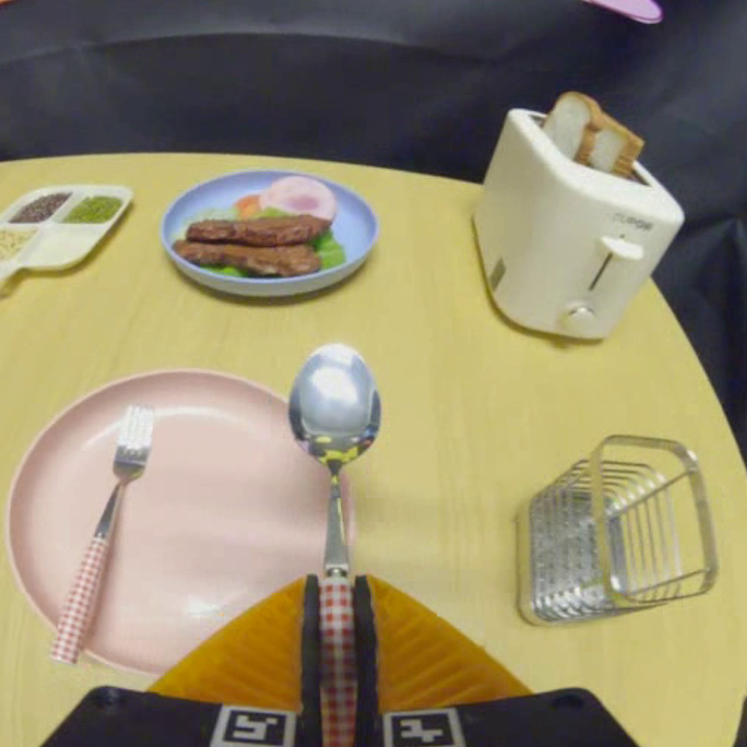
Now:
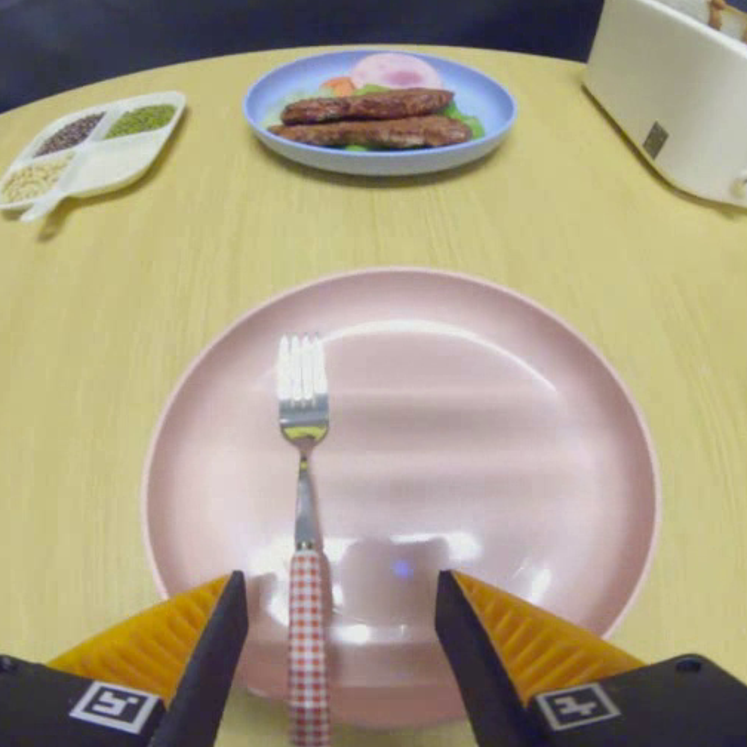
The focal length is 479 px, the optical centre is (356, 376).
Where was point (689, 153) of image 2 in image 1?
[521, 284]
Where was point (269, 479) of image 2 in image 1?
[94, 500]
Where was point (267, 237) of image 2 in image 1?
[147, 333]
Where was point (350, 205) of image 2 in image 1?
[214, 316]
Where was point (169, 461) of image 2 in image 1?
[36, 475]
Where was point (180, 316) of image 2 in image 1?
[73, 381]
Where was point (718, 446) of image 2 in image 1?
[458, 541]
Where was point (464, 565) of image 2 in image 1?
[205, 583]
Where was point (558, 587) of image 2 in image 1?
hidden
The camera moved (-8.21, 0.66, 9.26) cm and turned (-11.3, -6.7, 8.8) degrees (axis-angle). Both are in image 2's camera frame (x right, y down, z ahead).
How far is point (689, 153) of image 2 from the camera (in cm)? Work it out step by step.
Match in image 1: (521, 284)
Lens distortion: too large to triangulate
Depth by eye ≈ 24.8 cm
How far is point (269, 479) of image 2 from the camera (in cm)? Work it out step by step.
Match in image 1: (94, 500)
Lens distortion: too large to triangulate
Depth by eye ≈ 19.2 cm
